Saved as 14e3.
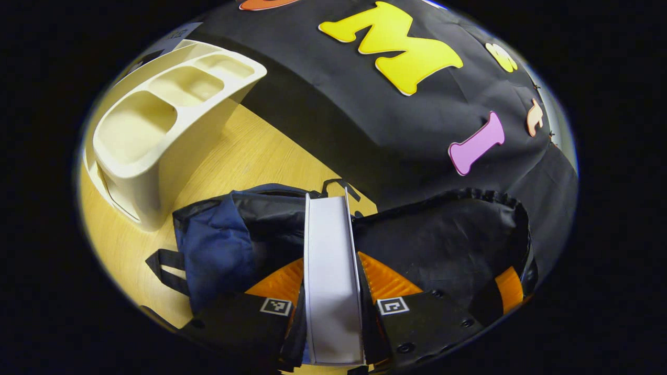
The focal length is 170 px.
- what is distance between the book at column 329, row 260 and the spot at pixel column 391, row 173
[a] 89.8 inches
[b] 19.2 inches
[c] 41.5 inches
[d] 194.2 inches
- b
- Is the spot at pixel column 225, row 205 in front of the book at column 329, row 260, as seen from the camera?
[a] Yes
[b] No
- b
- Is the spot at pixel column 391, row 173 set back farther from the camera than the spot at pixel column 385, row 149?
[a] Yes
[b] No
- a
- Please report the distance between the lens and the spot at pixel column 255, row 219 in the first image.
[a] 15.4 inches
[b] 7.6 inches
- b
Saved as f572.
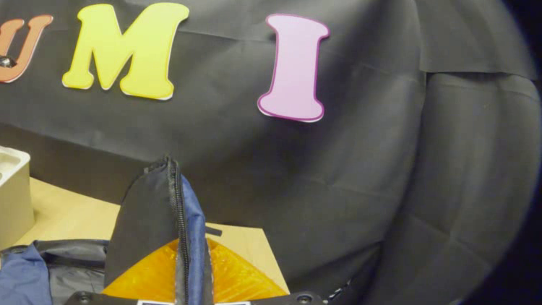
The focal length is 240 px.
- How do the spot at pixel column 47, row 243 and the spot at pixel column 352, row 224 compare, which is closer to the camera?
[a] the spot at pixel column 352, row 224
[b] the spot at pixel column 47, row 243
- b
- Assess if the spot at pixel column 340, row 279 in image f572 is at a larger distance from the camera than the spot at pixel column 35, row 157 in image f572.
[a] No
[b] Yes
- b
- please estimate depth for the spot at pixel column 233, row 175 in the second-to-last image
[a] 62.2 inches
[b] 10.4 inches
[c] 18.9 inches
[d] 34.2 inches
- b
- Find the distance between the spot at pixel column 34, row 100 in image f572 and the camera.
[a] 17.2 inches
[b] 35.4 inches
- a
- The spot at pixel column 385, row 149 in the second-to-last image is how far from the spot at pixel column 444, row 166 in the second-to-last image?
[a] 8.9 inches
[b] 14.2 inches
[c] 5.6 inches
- a
